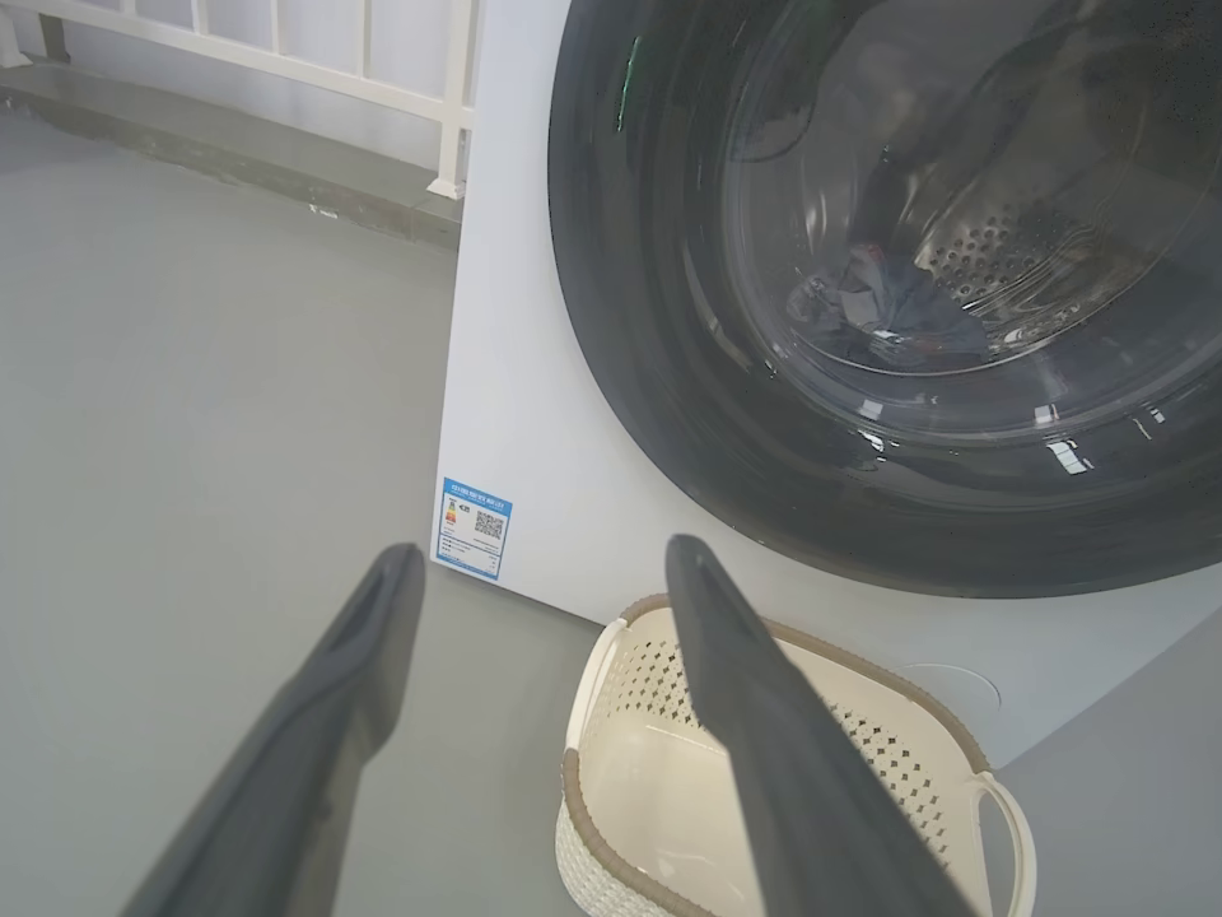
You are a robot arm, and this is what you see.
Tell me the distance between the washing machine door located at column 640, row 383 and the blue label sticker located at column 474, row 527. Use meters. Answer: 0.239
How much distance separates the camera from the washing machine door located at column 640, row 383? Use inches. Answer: 16.2
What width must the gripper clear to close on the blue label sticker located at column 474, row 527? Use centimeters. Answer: 6.6
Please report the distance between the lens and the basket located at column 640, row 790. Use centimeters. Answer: 52.5
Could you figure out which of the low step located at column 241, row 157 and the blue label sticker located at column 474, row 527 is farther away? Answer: low step
